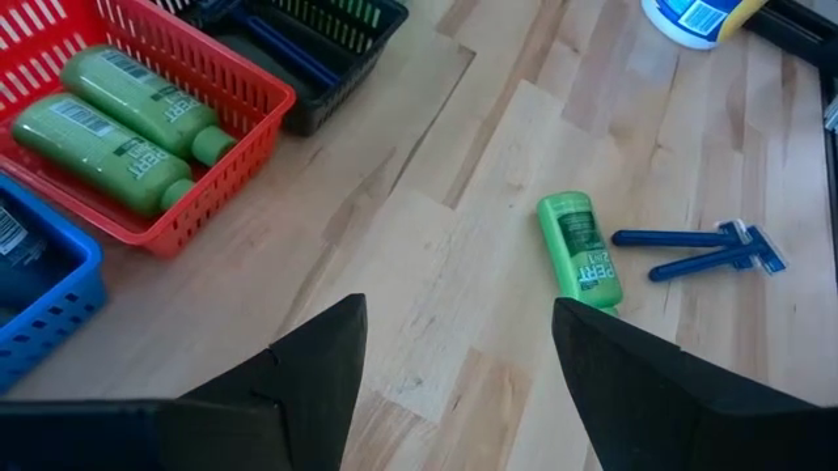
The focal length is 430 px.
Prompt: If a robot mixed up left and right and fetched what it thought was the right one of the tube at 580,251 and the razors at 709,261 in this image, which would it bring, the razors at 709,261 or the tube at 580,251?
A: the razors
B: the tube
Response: B

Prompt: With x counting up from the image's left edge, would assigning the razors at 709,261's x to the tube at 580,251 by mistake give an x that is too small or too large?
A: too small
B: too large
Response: B

